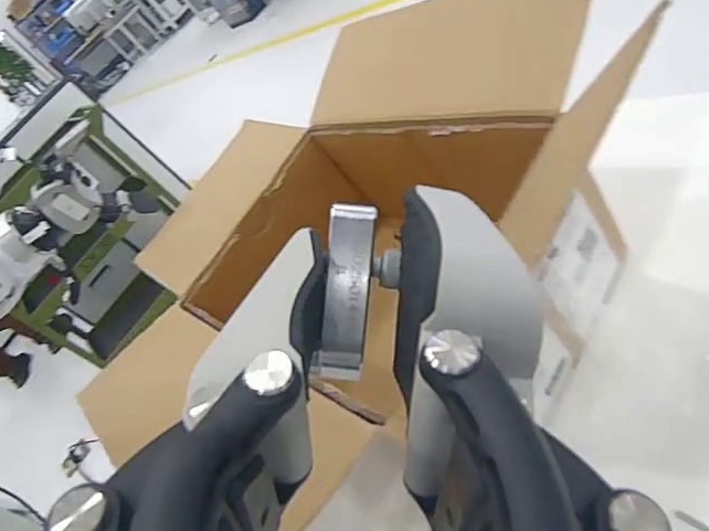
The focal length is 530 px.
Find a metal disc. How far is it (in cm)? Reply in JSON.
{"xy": [345, 319], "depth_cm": 12.1}
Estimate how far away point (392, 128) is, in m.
0.49
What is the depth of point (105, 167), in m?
1.77
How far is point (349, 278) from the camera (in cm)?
12.3
